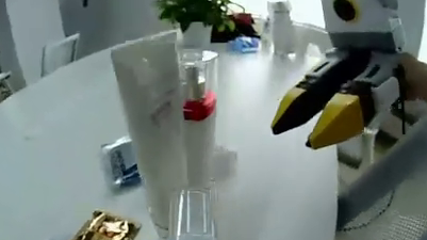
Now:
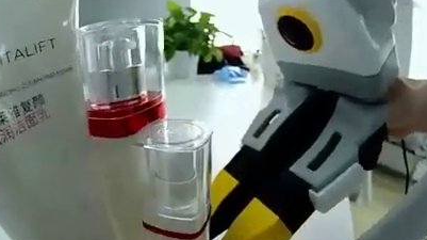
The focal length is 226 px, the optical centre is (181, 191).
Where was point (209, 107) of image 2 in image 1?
[226, 78]
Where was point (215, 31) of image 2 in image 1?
[228, 3]
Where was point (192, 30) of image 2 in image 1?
[205, 2]
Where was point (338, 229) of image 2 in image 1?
[326, 182]
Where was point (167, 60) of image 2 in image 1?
[183, 30]
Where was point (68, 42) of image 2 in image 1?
[177, 74]
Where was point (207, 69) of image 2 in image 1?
[220, 38]
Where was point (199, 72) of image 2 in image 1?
[213, 40]
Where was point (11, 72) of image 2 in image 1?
[160, 93]
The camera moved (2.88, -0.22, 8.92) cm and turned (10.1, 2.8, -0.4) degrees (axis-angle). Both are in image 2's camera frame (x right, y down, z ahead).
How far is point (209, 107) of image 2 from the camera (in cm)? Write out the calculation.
Same point in image 1: (226, 78)
Lens distortion: too large to triangulate
Estimated depth ≈ 51.8 cm
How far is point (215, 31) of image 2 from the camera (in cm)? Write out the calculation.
Same point in image 1: (228, 3)
Lens distortion: too large to triangulate
Estimated depth ≈ 81.9 cm
